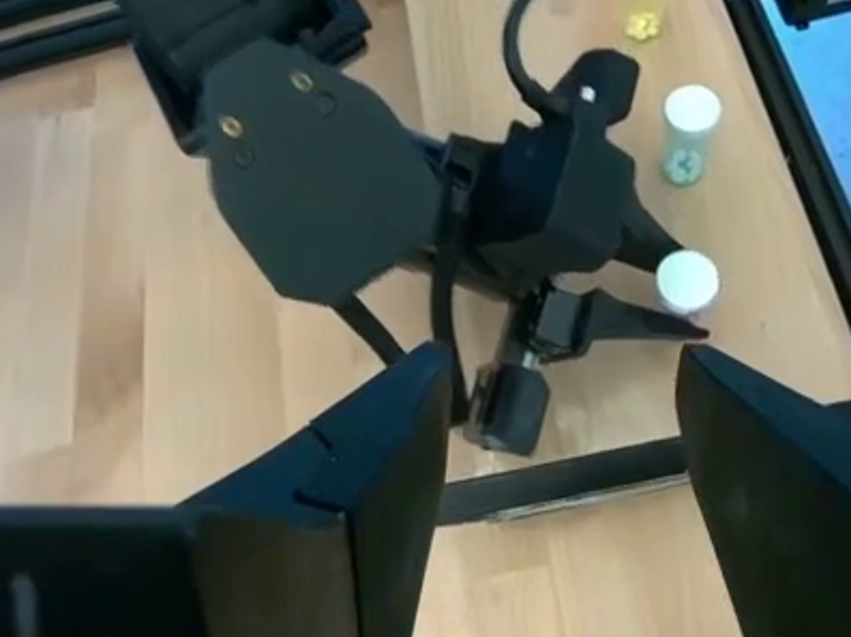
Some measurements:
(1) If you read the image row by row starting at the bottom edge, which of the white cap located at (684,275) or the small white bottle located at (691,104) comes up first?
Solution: the white cap
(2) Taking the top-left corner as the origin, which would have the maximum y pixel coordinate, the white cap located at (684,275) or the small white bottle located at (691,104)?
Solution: the white cap
